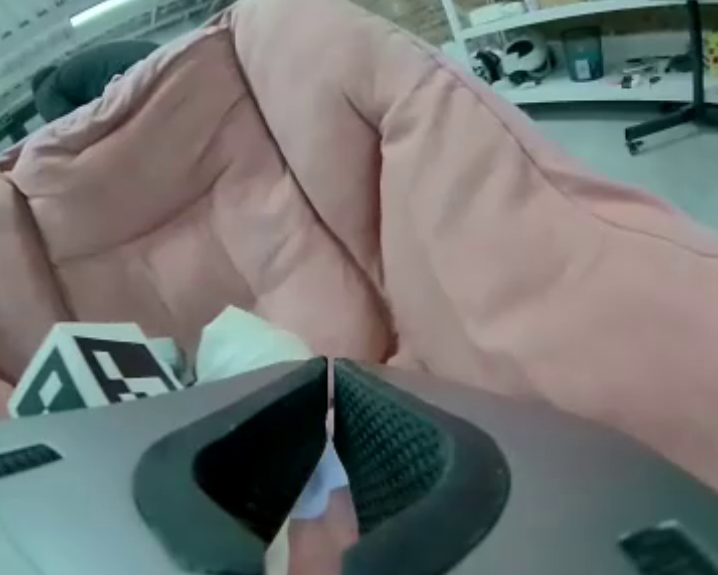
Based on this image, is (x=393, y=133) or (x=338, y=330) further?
(x=338, y=330)

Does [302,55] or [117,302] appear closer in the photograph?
[302,55]

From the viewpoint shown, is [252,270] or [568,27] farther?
[568,27]

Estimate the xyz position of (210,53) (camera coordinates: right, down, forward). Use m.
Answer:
(-0.188, -0.288, 0.282)

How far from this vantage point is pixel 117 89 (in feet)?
0.86

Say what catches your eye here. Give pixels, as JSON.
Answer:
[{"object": "cloth", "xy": [248, 342]}]

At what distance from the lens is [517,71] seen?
140.4 cm

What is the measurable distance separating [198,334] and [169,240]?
116 millimetres

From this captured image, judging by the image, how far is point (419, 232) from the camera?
0.21 m

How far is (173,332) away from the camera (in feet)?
1.06

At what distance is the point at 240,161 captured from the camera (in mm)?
319

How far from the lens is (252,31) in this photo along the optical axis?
0.27 metres

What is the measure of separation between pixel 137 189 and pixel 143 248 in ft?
0.23

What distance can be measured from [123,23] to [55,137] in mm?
4906

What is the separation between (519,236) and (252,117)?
0.33 metres

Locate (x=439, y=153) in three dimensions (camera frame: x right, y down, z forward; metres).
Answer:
(0.057, -0.091, 0.195)

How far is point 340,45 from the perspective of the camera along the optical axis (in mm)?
227

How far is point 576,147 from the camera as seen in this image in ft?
3.88
